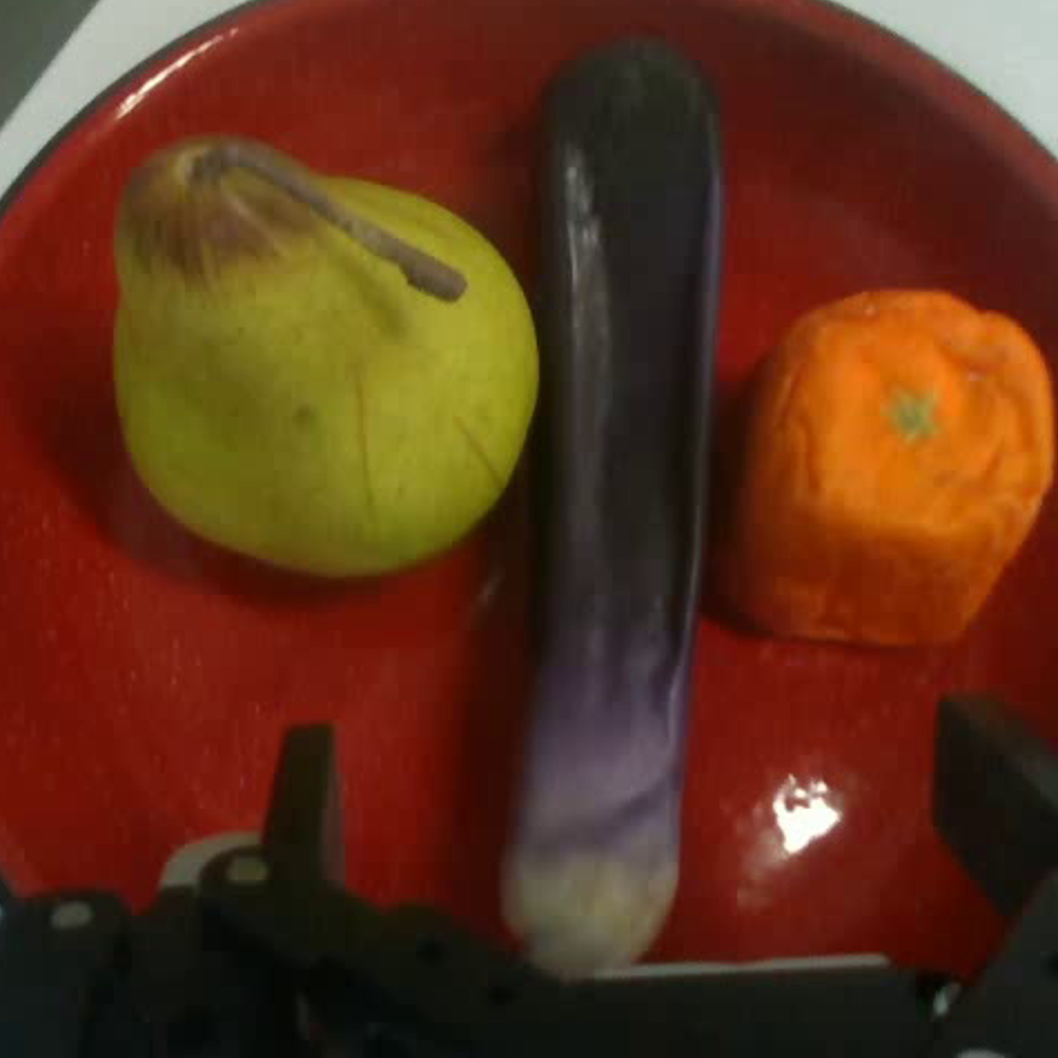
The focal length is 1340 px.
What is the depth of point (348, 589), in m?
0.273
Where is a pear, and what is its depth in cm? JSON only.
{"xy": [312, 366], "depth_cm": 21.3}
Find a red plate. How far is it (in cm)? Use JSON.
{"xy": [90, 658], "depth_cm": 26.5}
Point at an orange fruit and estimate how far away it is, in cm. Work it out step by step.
Pixel: (887, 466)
Edge pixels: (863, 644), (926, 291)
Span in the image = sqrt((926 - 863)^2 + (644 - 291)^2) = 359 px
True span ≈ 6.7 cm
Depth = focal length * true span / span in the image = 1340 * 6.7 / 359 = 25.0 cm
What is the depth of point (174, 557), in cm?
27.5
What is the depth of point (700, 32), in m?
0.294
